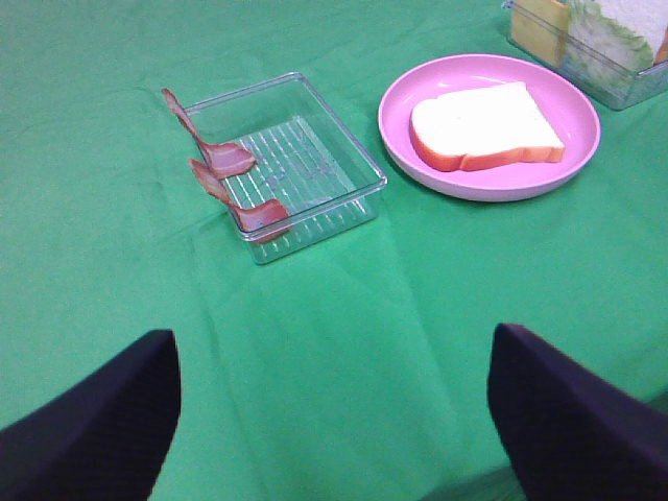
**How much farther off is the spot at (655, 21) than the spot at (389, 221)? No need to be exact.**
11 cm

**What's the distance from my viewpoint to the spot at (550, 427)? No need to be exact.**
9 cm

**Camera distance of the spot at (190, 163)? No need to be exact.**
40 cm

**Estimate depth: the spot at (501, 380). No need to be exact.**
11 cm

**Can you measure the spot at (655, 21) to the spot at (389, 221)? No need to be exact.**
39 cm

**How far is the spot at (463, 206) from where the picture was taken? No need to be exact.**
47 cm

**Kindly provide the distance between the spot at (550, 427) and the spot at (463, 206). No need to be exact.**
39 cm

